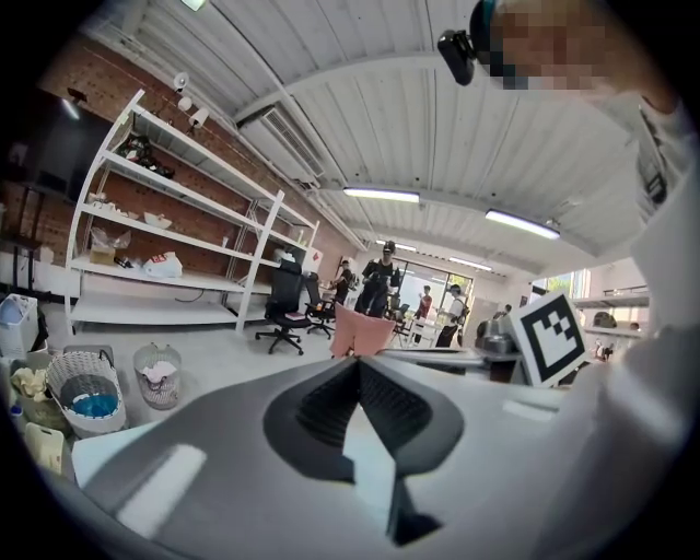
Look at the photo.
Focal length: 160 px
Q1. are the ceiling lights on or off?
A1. switched on

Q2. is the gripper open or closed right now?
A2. the gripper looks closed, with its jaws meeting at the tip.

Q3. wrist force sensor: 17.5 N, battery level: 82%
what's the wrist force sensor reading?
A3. the wrist force sensor reads 17.5 N.

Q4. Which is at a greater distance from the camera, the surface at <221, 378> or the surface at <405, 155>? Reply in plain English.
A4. That's the surface at <405, 155>.

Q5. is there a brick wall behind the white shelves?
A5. yes, there's a brick wall behind them.

